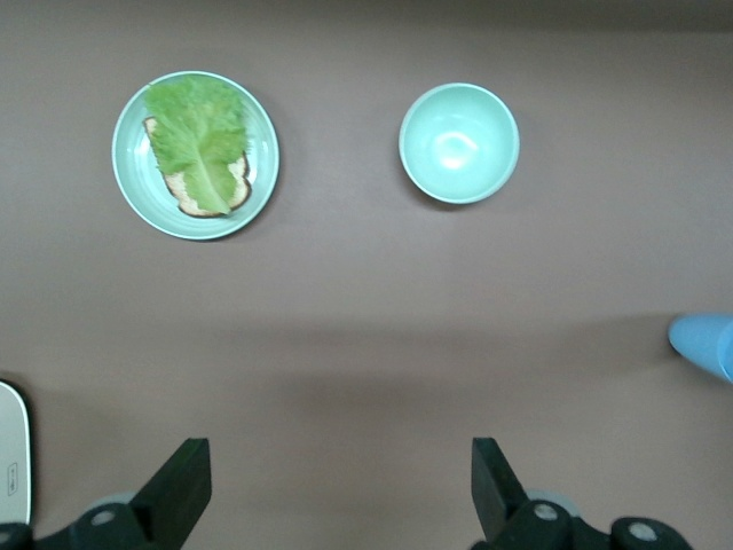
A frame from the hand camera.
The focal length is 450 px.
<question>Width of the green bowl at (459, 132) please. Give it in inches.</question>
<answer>5.5 inches</answer>
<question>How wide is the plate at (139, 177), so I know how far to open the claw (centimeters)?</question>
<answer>20.3 centimeters</answer>
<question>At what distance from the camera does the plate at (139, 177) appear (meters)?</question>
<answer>0.544 meters</answer>
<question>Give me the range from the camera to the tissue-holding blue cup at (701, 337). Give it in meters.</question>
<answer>0.515 meters</answer>
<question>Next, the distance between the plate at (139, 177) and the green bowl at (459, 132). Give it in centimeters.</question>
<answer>39.8 centimeters</answer>
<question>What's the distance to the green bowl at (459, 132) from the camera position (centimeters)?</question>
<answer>54.1 centimeters</answer>
